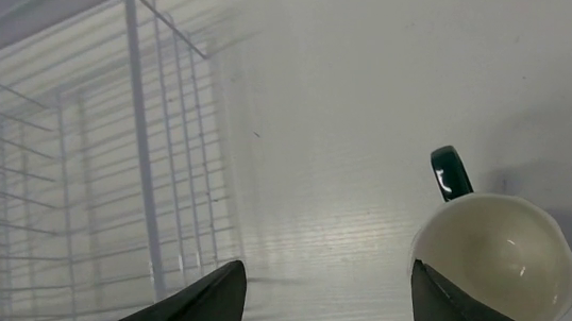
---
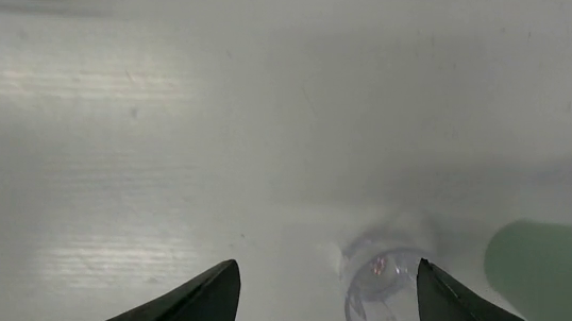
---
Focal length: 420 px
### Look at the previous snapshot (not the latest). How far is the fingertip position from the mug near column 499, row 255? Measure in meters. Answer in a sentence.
The separation between the fingertips and the mug near column 499, row 255 measures 0.207 meters.

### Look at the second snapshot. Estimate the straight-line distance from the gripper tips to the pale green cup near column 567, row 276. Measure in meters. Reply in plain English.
Straight-line range from the fingertips to the pale green cup near column 567, row 276: 0.151 meters.

